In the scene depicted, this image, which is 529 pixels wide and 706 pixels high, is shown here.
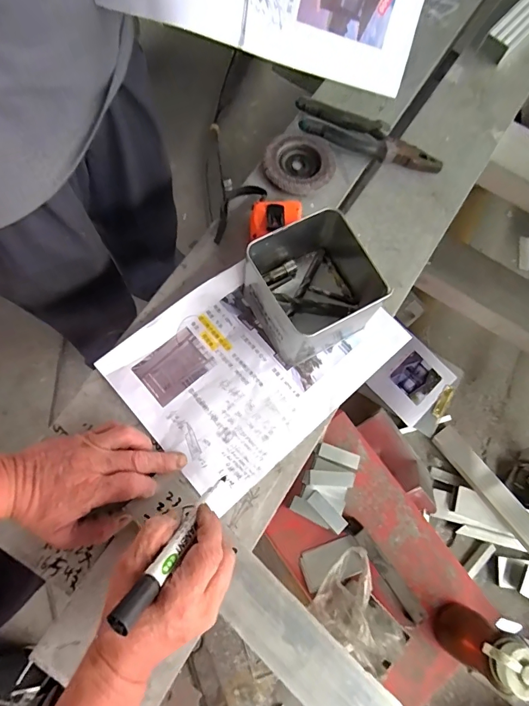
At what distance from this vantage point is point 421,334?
1252 mm

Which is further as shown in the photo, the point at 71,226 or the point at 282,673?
the point at 71,226

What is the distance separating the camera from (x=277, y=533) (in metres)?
0.728

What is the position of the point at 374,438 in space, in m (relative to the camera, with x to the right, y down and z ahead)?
(0.288, 0.222, 1.078)

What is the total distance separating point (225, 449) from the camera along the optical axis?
43.5cm

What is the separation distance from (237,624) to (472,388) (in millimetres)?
1037

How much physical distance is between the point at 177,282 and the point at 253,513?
273 mm

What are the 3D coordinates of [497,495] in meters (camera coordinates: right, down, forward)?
(0.618, 0.380, 1.097)

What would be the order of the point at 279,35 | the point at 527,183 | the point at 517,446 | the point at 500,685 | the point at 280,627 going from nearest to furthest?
the point at 279,35 → the point at 280,627 → the point at 500,685 → the point at 527,183 → the point at 517,446

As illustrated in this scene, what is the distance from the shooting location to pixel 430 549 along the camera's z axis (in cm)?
74.5

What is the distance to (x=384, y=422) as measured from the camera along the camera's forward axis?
3.504 ft

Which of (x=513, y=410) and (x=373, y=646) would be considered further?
(x=513, y=410)

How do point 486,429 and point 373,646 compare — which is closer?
point 373,646

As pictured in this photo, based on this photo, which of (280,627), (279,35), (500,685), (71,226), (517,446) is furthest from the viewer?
(517,446)

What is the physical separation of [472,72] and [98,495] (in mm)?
770

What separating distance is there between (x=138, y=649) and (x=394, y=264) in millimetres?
461

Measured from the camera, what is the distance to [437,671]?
0.668 metres

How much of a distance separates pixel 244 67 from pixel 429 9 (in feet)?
3.411

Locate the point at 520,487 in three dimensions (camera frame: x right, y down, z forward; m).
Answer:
(0.691, 0.362, 1.114)

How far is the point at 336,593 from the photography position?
62.3cm

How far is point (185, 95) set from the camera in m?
1.658

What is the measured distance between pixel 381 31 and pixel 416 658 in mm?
856

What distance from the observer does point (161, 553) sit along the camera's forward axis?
12.69 inches
